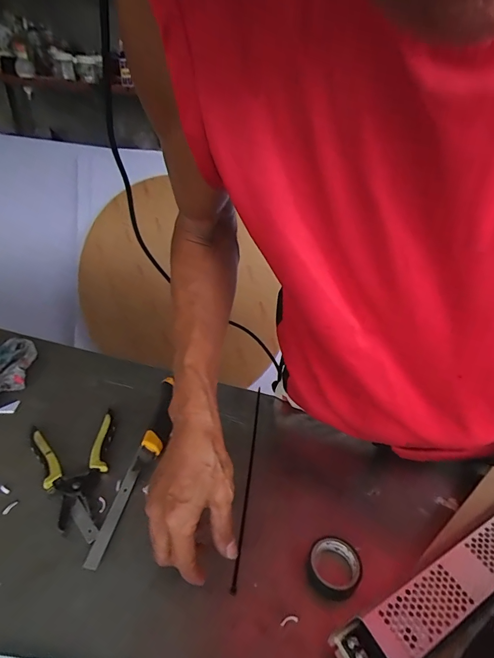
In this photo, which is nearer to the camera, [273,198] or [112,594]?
[273,198]

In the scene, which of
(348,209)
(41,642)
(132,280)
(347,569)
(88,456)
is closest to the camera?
(348,209)

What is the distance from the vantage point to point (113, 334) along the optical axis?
149.2cm

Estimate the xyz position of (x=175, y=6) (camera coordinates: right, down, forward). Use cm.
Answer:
(-3.7, -16.5, 19.5)

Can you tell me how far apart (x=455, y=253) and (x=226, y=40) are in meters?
0.163

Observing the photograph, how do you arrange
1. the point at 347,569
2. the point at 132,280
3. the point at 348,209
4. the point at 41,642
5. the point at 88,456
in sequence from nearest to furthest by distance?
the point at 348,209, the point at 41,642, the point at 347,569, the point at 88,456, the point at 132,280

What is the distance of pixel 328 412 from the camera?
1.406 ft

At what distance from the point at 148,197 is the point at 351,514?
1425 millimetres

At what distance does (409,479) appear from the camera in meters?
0.491

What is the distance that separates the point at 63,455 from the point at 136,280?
3.794 feet

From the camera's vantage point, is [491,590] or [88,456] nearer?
[491,590]

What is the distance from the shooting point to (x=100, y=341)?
1460 millimetres

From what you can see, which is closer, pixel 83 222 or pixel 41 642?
pixel 41 642

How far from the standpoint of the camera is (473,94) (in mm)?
146

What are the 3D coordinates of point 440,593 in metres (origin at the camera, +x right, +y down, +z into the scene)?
(0.172, 0.235, 0.338)

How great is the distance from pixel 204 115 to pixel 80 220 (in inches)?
61.97

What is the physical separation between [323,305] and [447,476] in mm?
361

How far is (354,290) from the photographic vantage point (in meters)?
0.265

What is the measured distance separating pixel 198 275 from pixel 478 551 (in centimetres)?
39.2

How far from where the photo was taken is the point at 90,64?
1499mm

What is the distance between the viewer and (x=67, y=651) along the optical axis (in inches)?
12.79

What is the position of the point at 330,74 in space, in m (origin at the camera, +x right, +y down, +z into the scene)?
(0.040, -0.122, 0.183)

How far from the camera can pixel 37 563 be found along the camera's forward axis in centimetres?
38.8
